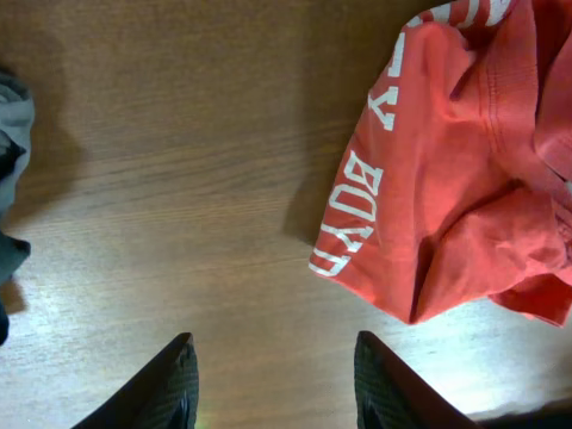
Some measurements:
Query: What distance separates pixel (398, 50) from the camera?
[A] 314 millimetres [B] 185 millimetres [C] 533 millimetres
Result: [B]
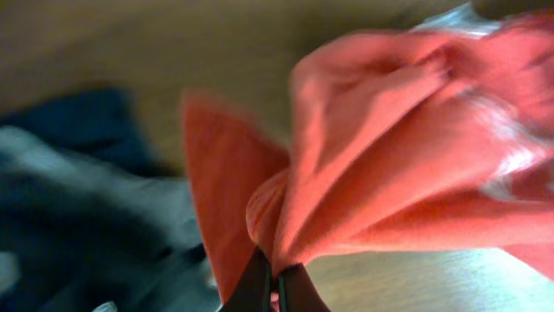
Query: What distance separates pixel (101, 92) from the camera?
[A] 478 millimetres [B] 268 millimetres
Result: [B]
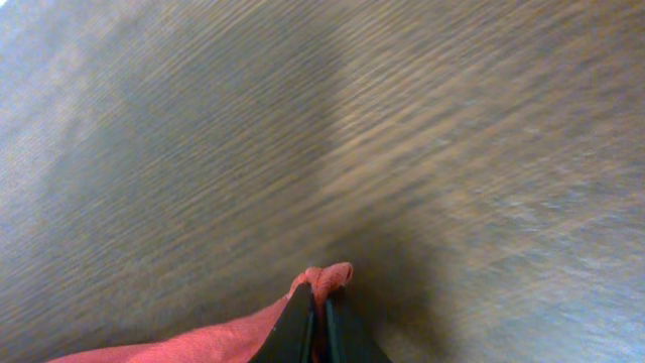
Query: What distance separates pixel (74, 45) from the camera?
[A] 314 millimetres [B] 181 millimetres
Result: [B]
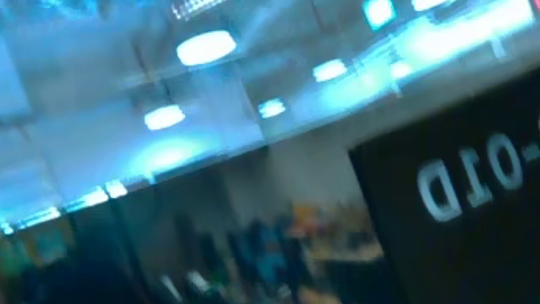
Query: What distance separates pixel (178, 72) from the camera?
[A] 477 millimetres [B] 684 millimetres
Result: [B]
